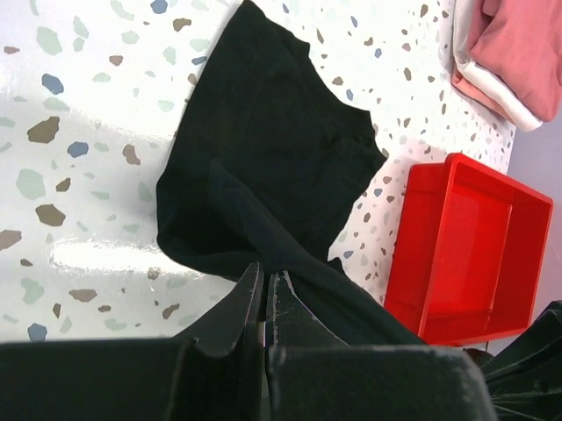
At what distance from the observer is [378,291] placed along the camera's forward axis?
0.54 metres

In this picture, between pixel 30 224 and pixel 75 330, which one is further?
pixel 75 330

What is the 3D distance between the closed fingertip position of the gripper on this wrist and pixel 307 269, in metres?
0.02

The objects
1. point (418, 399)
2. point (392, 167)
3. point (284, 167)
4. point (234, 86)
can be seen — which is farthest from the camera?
point (392, 167)

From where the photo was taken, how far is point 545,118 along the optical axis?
630 mm

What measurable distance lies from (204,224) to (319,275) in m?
0.18

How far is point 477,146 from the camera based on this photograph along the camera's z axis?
0.66 meters

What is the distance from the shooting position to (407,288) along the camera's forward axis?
20.06 inches

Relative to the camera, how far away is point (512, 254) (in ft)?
2.49

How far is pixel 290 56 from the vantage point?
14.54 inches

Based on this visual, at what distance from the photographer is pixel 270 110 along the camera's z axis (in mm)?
366

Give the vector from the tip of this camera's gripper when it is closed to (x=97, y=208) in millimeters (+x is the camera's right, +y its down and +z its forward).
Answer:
(-154, -29, 144)

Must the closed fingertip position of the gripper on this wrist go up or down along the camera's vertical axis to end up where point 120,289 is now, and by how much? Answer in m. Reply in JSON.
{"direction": "down", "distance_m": 0.046}

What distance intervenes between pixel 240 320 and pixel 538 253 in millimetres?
843

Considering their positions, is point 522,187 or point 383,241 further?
point 522,187

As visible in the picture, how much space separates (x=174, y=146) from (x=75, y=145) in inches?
3.15

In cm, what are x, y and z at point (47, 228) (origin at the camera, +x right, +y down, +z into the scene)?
(-19.2, 1.2, 27.2)

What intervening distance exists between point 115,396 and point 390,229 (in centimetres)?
53.2

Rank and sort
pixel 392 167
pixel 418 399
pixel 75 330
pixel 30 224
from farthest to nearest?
pixel 392 167, pixel 75 330, pixel 30 224, pixel 418 399

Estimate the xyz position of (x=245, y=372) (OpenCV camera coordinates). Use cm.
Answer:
(-0.8, 2.9, 6.2)

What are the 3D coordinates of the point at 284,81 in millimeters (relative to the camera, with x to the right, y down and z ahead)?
(-2, -143, 369)

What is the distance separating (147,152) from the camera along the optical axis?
0.31 meters

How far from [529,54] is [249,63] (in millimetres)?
482

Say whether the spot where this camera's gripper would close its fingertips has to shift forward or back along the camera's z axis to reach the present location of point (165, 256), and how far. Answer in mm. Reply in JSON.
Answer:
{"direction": "forward", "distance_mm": 183}

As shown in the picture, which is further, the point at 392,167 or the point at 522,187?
the point at 522,187

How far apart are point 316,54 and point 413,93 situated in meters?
0.20

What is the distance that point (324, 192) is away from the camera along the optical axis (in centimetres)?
42.5
